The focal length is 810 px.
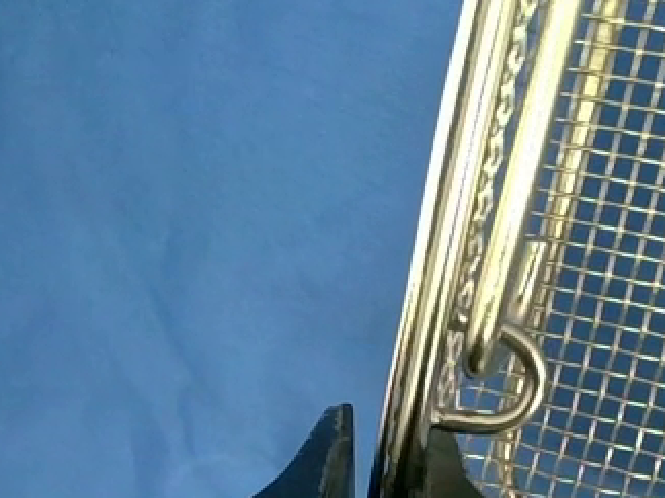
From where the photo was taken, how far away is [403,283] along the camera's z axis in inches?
8.83

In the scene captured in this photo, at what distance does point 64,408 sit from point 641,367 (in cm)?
19.4

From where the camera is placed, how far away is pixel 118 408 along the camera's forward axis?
10.78 inches

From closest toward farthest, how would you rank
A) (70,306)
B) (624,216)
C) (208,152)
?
(624,216), (208,152), (70,306)

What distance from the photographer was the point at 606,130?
192 mm

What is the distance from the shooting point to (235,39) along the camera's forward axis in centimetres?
24.0

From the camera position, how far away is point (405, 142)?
22.1cm

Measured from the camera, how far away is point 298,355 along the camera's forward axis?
0.242 meters

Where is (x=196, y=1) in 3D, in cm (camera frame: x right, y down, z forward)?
(-3.8, -7.0, 24.4)

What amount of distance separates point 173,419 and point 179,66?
10.9 centimetres

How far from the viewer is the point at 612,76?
0.191m

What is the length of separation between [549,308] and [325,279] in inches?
2.65

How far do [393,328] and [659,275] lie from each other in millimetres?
74

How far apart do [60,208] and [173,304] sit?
0.051 meters

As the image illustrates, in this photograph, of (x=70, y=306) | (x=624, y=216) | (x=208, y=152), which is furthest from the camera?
(x=70, y=306)

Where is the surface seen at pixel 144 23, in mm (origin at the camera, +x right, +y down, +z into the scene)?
(-54, -66, 252)

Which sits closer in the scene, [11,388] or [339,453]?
[339,453]

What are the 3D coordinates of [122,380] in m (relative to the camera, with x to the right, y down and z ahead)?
(-0.069, 0.044, 0.271)

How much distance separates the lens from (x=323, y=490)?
0.331 ft

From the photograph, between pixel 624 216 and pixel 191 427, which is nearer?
pixel 624 216

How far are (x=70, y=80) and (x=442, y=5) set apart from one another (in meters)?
0.122

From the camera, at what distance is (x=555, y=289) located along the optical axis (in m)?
0.198

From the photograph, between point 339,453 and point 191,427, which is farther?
point 191,427
